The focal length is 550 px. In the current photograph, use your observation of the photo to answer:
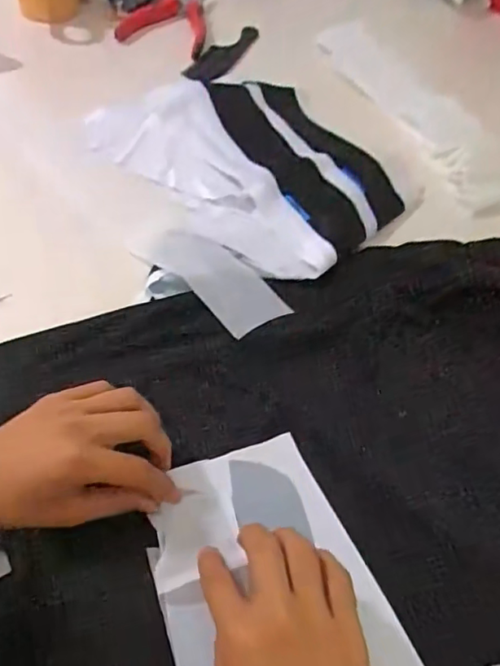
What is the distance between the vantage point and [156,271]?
49.1 cm

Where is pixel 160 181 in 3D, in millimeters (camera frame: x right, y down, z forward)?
(-96, -152, 590)

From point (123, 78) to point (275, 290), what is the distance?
1.199 feet

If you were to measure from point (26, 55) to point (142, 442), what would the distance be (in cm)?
58.7

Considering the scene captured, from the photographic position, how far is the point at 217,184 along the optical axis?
0.573 m

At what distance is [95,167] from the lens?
60.1 cm

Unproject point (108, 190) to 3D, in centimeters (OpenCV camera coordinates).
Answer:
(-15.0, -14.5, 58.7)

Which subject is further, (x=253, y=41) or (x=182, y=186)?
(x=253, y=41)

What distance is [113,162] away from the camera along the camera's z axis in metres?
0.600

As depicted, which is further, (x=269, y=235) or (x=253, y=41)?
(x=253, y=41)

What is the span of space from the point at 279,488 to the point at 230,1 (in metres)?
0.713

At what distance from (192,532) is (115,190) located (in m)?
0.379

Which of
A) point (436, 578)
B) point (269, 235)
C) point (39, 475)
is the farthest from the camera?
point (269, 235)

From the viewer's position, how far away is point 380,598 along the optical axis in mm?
349

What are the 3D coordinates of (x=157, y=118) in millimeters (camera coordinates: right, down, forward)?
(-103, -225, 621)

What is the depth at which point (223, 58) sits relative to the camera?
2.390ft

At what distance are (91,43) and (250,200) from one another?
13.53 inches

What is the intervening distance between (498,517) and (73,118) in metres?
0.588

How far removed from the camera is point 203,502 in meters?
0.365

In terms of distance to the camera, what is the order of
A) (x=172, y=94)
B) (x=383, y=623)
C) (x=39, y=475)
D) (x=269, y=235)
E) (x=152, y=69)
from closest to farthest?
(x=39, y=475), (x=383, y=623), (x=269, y=235), (x=172, y=94), (x=152, y=69)

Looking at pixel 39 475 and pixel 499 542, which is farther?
pixel 499 542

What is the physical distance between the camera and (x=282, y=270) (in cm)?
51.2

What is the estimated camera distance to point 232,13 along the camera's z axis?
80.2 cm
